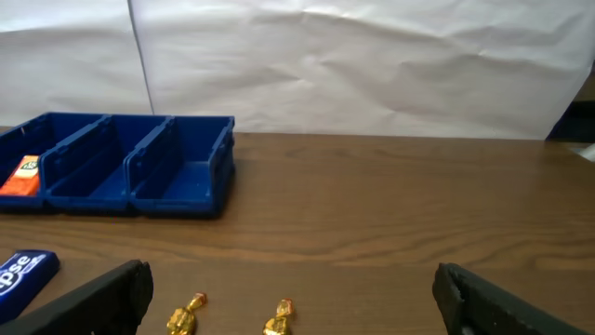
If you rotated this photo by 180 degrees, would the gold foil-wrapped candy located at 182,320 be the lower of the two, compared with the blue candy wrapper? No.
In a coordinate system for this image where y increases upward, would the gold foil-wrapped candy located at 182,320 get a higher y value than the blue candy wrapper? No.
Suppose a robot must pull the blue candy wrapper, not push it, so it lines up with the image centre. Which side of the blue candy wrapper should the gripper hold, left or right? Right.
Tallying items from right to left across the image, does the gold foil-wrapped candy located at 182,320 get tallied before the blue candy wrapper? Yes.
